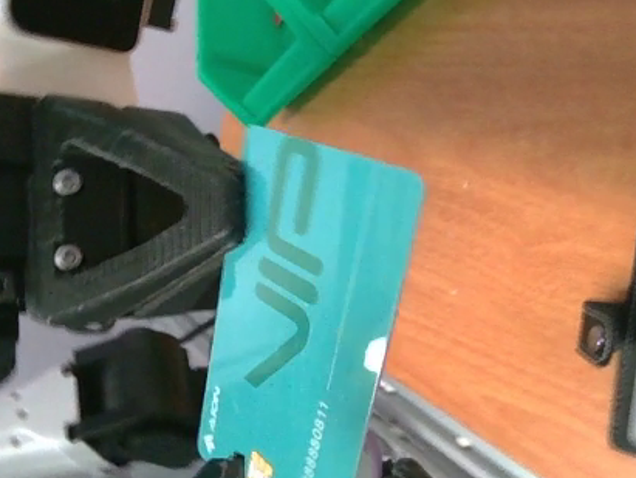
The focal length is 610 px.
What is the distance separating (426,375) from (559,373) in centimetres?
8.9

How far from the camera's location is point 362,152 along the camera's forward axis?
435 millimetres

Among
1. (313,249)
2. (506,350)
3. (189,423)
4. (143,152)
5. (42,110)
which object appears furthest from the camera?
(189,423)

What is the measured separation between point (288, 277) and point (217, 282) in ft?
0.14

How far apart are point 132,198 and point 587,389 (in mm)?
213

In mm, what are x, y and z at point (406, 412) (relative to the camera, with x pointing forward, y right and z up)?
(373, 55, -108)

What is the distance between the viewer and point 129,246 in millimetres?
178

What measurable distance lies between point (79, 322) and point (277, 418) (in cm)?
7.3

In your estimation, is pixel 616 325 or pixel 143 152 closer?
pixel 143 152

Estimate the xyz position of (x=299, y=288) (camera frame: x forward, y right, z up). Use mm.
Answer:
(121, -4, -10)

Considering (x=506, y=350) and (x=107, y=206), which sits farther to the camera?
(x=506, y=350)

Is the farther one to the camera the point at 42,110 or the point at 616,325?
the point at 616,325

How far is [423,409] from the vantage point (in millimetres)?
360

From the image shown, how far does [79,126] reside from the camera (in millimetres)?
162

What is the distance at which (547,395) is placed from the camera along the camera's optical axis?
11.27 inches

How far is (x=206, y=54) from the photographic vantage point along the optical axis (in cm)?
50.2

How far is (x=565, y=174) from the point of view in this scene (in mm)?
296

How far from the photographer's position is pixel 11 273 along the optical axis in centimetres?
18.1

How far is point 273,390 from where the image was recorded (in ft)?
0.42

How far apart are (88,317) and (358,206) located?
3.73 inches

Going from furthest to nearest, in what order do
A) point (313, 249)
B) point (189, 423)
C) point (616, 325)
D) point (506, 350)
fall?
point (189, 423), point (506, 350), point (616, 325), point (313, 249)

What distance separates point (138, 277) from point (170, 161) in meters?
0.03

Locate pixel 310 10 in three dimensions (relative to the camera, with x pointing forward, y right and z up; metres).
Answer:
(0.410, -0.005, 0.151)
